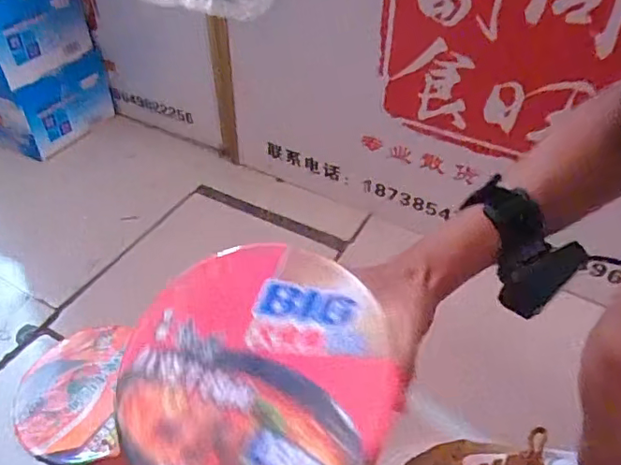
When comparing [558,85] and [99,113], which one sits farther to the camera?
[99,113]

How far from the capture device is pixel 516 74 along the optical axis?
676 mm

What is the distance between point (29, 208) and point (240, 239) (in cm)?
41.3

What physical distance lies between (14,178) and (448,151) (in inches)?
33.00

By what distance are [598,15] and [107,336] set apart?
0.609m

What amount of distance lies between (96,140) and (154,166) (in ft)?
0.533

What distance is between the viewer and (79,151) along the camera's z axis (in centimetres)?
108.2

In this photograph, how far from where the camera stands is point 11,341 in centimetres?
76.1

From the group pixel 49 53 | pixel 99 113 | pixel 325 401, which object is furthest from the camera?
pixel 99 113

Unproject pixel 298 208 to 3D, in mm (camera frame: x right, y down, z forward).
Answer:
(-23, -45, 1006)

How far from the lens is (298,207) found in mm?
1005

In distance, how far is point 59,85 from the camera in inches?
40.37

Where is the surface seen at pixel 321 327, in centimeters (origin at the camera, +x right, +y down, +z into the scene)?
(0.5, 4.9, 28.4)

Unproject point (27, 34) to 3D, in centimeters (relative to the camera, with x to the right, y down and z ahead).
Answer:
(-50.2, -35.2, 93.1)

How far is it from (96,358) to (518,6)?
0.585m

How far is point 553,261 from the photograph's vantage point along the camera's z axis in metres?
0.414

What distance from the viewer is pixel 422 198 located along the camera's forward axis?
0.871m

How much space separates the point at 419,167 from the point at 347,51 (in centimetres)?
21.0

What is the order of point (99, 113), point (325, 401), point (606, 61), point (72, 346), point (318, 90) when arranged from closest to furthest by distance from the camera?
point (325, 401) < point (72, 346) < point (606, 61) < point (318, 90) < point (99, 113)

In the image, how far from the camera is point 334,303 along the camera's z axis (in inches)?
11.35

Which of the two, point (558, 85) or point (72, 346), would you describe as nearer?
point (72, 346)

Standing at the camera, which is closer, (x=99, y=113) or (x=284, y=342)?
(x=284, y=342)

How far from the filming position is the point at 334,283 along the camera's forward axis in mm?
295
